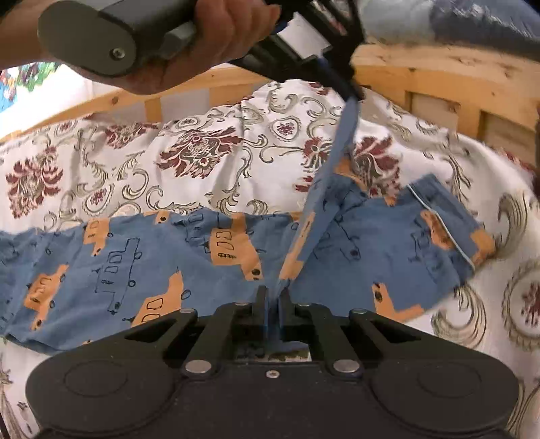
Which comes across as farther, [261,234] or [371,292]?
[261,234]

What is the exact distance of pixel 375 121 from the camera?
369 mm

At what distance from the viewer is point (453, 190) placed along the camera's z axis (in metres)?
0.223

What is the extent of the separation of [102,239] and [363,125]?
0.421 meters

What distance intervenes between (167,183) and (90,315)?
0.853ft

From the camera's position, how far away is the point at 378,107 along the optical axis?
444mm

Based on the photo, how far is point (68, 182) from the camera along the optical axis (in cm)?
35.8

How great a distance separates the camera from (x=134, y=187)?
359 millimetres

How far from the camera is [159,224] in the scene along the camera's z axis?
268mm

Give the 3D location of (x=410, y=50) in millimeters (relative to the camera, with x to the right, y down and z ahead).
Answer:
(308, -410, 391)

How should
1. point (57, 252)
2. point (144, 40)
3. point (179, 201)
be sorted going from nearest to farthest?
point (144, 40), point (57, 252), point (179, 201)

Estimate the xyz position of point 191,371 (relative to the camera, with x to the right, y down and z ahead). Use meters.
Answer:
(-0.020, 0.034, 0.052)

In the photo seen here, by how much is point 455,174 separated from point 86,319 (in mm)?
406

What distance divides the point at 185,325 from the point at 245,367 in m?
0.031

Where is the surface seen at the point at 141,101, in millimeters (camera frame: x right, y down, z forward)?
(-367, -367, 563)

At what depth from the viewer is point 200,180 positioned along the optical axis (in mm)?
376

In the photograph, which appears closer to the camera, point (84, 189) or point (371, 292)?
point (371, 292)

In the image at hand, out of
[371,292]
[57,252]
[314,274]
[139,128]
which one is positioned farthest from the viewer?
[139,128]

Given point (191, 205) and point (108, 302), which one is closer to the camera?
point (108, 302)

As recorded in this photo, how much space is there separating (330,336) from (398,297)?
0.127 metres

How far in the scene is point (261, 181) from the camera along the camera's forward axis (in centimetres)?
35.4

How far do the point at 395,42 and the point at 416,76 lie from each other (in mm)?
112

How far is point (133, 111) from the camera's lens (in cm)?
56.9
